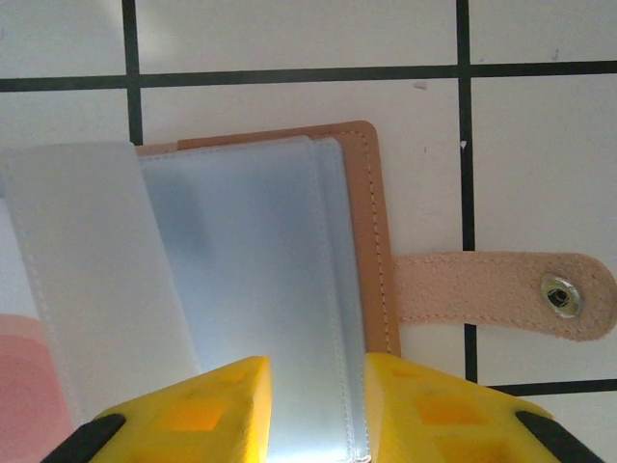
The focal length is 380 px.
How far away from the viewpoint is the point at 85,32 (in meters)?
0.11

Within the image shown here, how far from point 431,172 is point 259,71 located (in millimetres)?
60

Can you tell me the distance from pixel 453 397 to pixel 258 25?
110mm

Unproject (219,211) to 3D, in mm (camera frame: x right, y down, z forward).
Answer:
(-26, -7, 110)

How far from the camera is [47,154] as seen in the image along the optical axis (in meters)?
0.11

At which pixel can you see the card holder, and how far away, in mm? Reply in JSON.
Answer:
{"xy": [252, 261], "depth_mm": 110}

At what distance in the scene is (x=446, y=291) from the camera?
0.12 m

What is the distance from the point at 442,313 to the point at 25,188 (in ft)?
0.42

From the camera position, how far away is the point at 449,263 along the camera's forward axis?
11.6 cm

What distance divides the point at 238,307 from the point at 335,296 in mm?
28

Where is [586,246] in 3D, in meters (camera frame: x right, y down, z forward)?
(0.088, 0.003, 0.119)

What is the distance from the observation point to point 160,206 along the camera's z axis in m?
0.11

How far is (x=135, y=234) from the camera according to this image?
10.8cm

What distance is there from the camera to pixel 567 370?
0.393ft

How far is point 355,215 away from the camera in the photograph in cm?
11.3
